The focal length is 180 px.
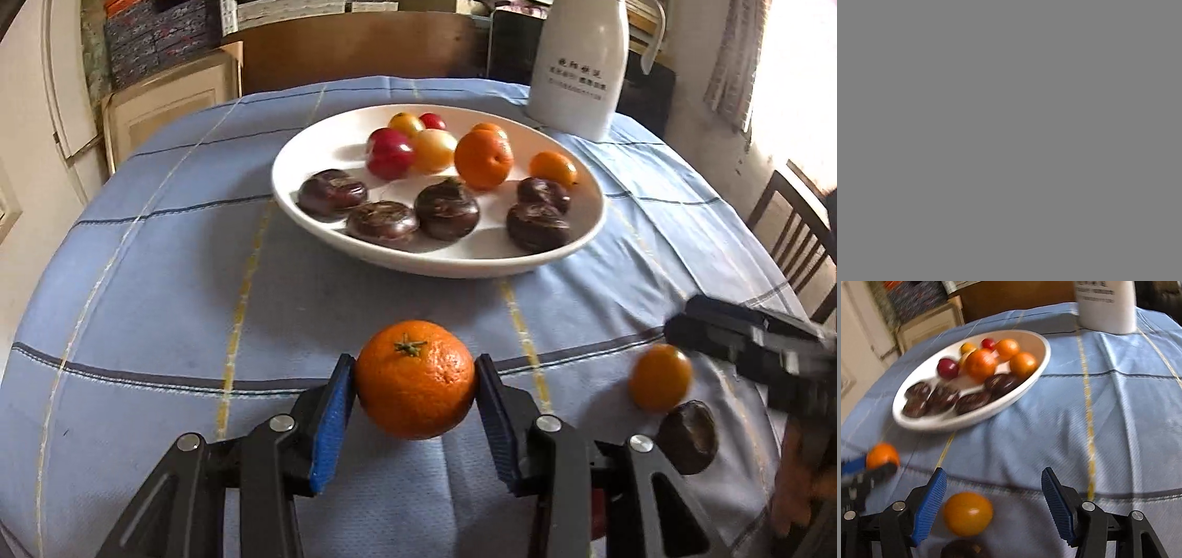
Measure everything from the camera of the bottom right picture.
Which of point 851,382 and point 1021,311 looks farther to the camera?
point 851,382

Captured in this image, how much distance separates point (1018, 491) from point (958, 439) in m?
0.098

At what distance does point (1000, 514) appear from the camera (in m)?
0.134

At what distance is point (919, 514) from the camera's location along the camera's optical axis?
67mm

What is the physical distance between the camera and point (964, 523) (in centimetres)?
10.8

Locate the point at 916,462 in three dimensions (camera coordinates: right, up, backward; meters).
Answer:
(-0.116, -0.053, -0.197)

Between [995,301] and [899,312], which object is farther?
[899,312]

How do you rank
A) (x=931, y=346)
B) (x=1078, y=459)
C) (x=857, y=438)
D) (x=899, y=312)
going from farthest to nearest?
1. (x=899, y=312)
2. (x=931, y=346)
3. (x=857, y=438)
4. (x=1078, y=459)

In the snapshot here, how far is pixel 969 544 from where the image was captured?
0.104 meters

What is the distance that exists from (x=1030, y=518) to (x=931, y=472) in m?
0.119

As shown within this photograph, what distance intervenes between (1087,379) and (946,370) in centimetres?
21.6

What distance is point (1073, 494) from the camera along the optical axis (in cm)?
8.6

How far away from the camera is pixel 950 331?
1.955 ft

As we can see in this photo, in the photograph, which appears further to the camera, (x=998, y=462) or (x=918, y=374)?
(x=918, y=374)

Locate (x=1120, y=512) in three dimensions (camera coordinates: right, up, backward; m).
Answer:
(0.086, -0.071, -0.108)

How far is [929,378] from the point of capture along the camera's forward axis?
0.320m

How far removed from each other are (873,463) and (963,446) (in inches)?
4.29

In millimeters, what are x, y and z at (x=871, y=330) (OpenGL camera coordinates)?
(-1096, 730, -995)

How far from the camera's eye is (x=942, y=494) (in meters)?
0.105

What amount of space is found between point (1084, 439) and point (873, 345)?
158.7cm

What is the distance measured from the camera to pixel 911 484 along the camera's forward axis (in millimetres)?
175

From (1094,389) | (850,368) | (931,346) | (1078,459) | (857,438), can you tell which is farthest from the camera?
(850,368)

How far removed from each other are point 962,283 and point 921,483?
1.300 meters
